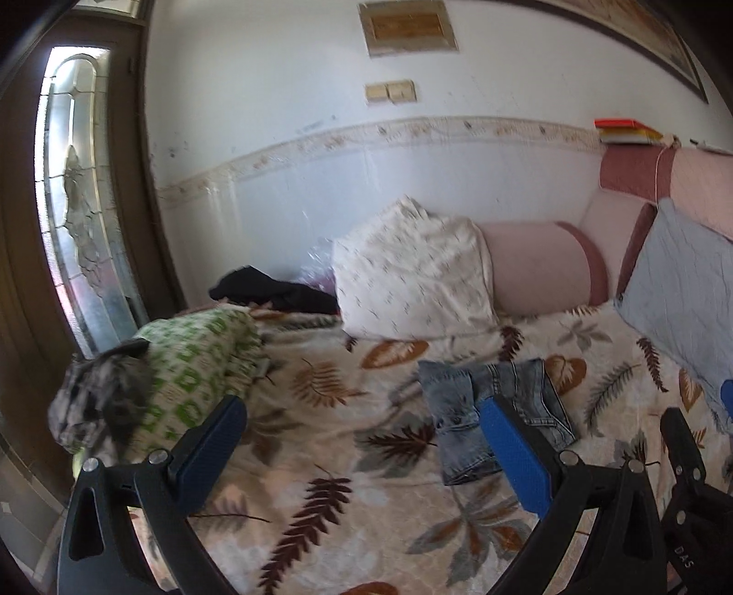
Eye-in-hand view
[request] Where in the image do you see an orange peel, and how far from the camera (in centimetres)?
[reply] Not visible.
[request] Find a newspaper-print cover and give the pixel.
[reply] Can't see any newspaper-print cover.
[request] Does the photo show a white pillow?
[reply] Yes.
